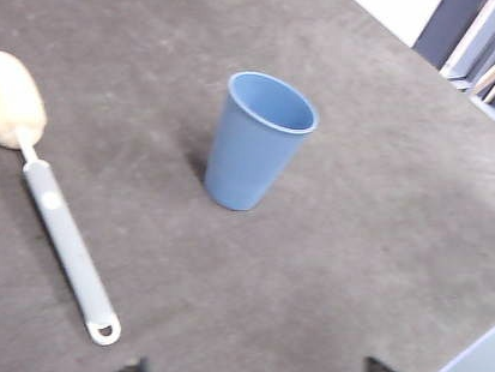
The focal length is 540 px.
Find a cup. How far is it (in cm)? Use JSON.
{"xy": [252, 153], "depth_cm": 47.2}
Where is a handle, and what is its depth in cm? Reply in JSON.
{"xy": [100, 319], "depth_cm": 37.4}
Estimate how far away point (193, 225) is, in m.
0.493
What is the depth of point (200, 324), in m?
0.422
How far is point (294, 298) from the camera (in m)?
0.483
